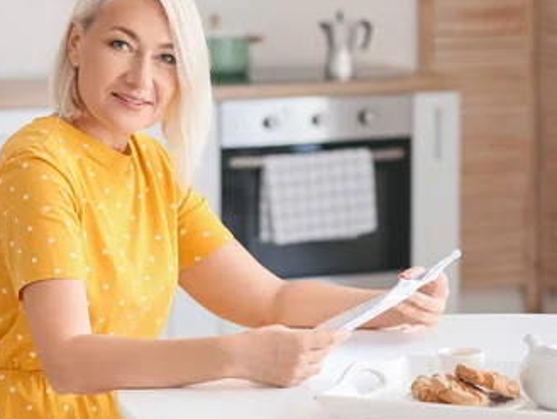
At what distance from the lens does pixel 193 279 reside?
2.50 metres

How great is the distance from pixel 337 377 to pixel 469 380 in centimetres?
22

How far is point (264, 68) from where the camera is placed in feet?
17.3

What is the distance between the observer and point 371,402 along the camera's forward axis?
6.19 ft

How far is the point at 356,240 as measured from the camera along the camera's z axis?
493 cm

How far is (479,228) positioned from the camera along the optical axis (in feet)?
18.3

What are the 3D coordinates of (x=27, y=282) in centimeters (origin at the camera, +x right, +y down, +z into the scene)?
(-31, 9, 207)

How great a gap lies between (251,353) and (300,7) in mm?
3467

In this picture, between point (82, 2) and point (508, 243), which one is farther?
point (508, 243)

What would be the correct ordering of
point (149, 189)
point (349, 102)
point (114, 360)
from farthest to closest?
1. point (349, 102)
2. point (149, 189)
3. point (114, 360)

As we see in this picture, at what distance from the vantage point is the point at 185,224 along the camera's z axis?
2.46 m

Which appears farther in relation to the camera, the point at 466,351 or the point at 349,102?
the point at 349,102

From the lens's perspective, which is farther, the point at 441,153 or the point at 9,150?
the point at 441,153

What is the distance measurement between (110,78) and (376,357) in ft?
1.69

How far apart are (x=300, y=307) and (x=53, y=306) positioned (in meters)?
0.49

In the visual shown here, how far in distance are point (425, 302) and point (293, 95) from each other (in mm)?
2468

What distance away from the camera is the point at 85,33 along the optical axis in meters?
2.32

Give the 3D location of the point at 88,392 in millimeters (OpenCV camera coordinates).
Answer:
(-226, 218, 2032)

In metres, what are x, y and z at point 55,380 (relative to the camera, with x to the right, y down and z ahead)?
(-0.27, 0.20, 2.03)

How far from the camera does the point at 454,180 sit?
502 centimetres

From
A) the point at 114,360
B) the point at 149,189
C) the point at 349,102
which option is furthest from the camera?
the point at 349,102

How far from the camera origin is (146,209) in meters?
2.37

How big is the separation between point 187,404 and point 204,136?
54 cm
